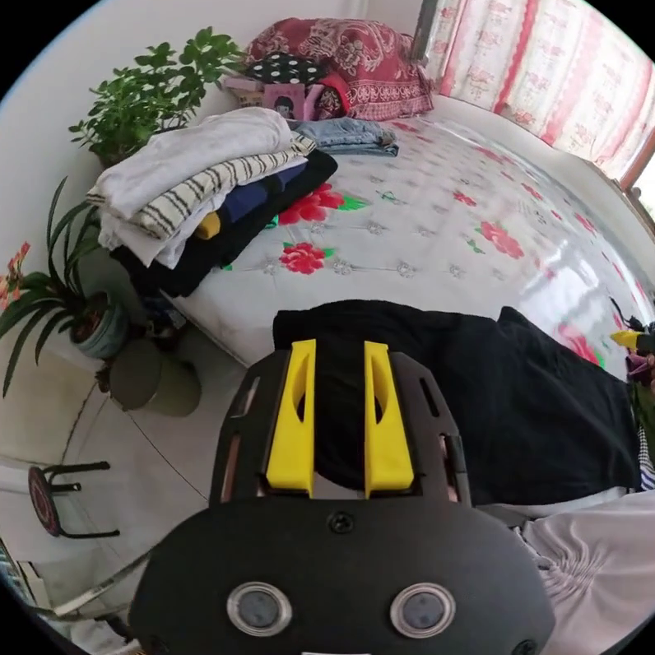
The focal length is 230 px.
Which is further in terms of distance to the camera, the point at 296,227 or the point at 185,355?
the point at 185,355

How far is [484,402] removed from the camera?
0.257 m

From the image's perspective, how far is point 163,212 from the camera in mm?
239

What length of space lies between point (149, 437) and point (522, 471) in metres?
1.561

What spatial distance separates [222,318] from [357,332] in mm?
229

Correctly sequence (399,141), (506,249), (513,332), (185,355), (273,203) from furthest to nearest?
(185,355), (399,141), (506,249), (273,203), (513,332)

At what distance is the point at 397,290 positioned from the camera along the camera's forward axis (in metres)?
0.405

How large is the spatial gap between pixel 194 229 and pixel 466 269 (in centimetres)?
52.4

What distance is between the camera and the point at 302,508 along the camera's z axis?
0.047 metres

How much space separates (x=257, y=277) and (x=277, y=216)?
16.9 cm

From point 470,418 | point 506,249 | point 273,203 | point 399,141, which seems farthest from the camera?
point 399,141

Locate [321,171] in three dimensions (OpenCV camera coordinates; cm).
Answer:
(-2.1, -38.0, 49.7)

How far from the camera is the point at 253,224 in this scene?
398 mm

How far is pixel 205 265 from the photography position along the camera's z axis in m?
0.353

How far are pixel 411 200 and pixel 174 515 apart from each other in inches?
67.51

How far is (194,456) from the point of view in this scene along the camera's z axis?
984 millimetres

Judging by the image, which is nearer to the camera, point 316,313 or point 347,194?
point 316,313

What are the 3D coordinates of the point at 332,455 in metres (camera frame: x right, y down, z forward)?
(0.003, 0.145, 0.238)

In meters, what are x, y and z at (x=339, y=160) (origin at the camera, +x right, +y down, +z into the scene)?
(0.029, -0.553, 0.655)

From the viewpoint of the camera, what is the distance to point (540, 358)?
30.9cm

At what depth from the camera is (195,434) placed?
103.7 cm

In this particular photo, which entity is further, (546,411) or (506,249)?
(506,249)

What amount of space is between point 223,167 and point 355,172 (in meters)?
0.473
